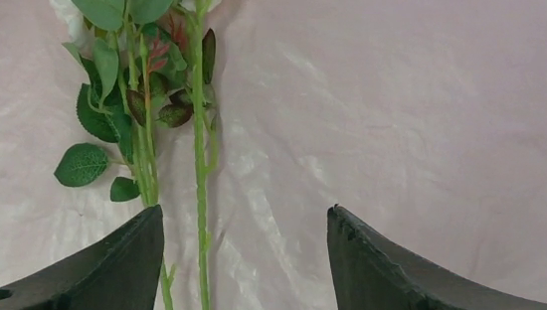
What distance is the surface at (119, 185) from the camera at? 10.3 in from the camera.
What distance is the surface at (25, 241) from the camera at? 11.1 in from the camera.
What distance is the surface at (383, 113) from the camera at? 12.2 in from the camera.
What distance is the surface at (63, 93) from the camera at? 12.0 in from the camera.
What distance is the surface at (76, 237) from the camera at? 11.2 in from the camera.
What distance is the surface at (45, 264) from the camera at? 11.0 in from the camera.
